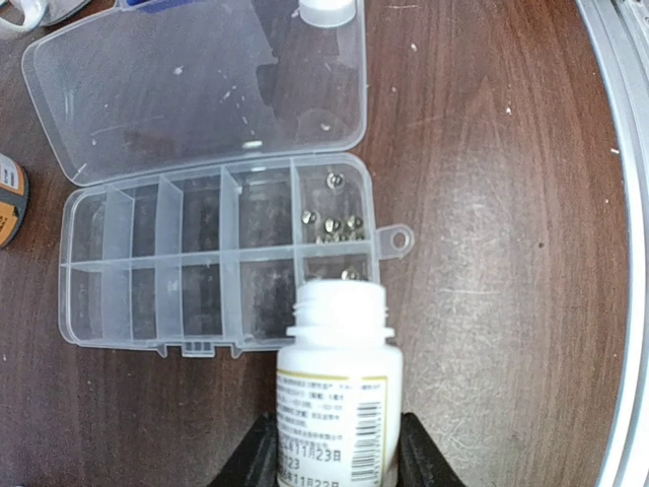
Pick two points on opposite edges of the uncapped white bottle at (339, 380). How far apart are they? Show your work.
Actual span ≈ 3.1 cm
Opposite edges: (276, 380), (402, 380)
Apparent span = 402 - 276 = 126 px
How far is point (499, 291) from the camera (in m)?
0.124
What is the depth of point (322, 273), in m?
0.126
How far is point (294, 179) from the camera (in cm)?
12.6
